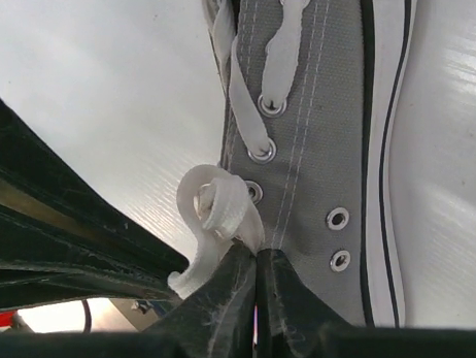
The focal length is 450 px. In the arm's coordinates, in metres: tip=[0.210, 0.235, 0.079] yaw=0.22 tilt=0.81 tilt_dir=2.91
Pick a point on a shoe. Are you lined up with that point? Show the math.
Shoe: pixel (308, 11)
Going straight down, the gripper lands at: (286, 234)
Gap right in the image ≈ -0.004 m
Gap up in the image ≈ 0.072 m
Image right, in the arm's axes = (cos(yaw), sin(yaw)) = (cos(0.22), sin(0.22)) = (0.976, 0.218)
Image up, in the arm's axes = (-sin(yaw), cos(yaw)) = (-0.218, 0.976)
Move = gap right × image right + gap up × image up = -0.004 × (0.976, 0.218) + 0.072 × (-0.218, 0.976) = (-0.020, 0.069) m
New position = tip + move = (0.210, 0.235) + (-0.020, 0.069) = (0.190, 0.304) m
Length of the move = √((-0.020)² + 0.069²) = 0.072 m
Lined up (within 0.02 m)? 0.072 ≥ 0.02, so no
